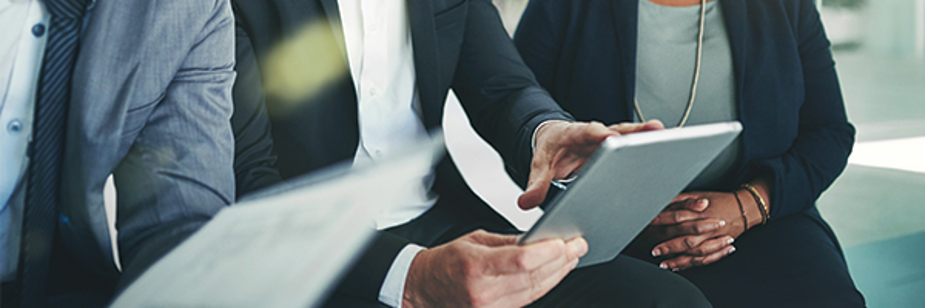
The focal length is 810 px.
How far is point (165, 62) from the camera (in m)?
0.786
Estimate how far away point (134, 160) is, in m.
0.806
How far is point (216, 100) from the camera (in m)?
0.841
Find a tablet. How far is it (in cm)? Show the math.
Location: (629, 187)
Edge pixels: (521, 244), (737, 122)
Apparent span = √((737 - 521)² + (244 - 122)²) = 248 px
Real span ≈ 22.0 cm
Depth = focal length × real span / apparent span = 810 × 22.0 / 248 = 71.9 cm
